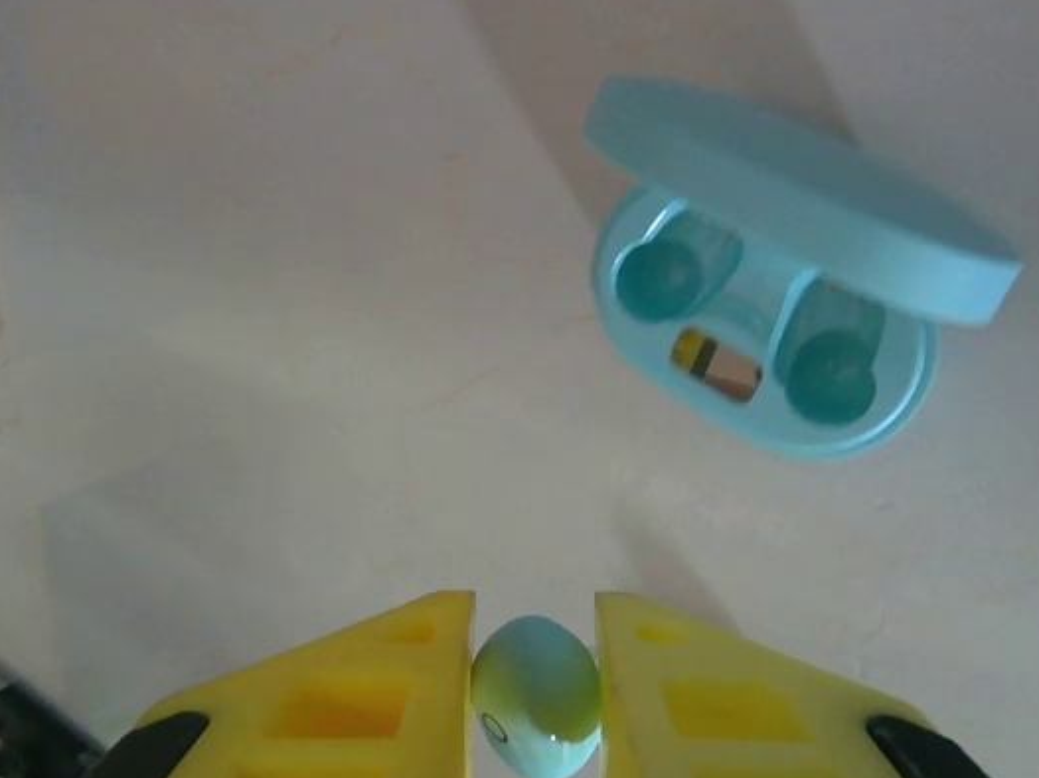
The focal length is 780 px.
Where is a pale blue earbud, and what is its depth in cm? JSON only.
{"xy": [536, 701], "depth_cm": 8.8}
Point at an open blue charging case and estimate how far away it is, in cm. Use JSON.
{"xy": [769, 287], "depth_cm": 12.5}
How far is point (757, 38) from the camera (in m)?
0.133
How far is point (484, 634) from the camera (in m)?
0.203
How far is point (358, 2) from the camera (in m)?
0.177
